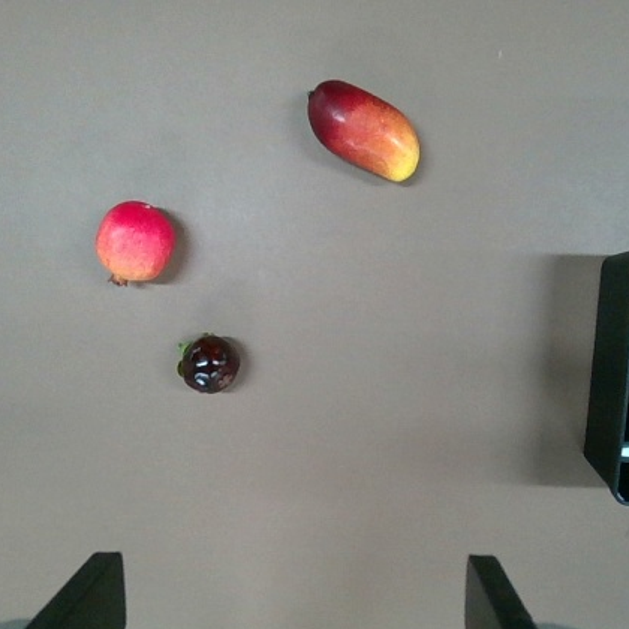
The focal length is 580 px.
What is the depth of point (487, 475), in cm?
64.7
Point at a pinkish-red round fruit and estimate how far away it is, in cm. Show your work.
Pixel: (135, 235)
Endpoints: (116, 205), (153, 277)
Size in pixels = sqrt((153 - 116)^2 + (277 - 205)^2) = 81 px
True size ≈ 7.6 cm
Depth = focal length * true size / size in pixels = 580 * 7.6 / 81 = 54.4 cm
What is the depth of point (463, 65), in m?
0.577
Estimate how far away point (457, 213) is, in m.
0.602
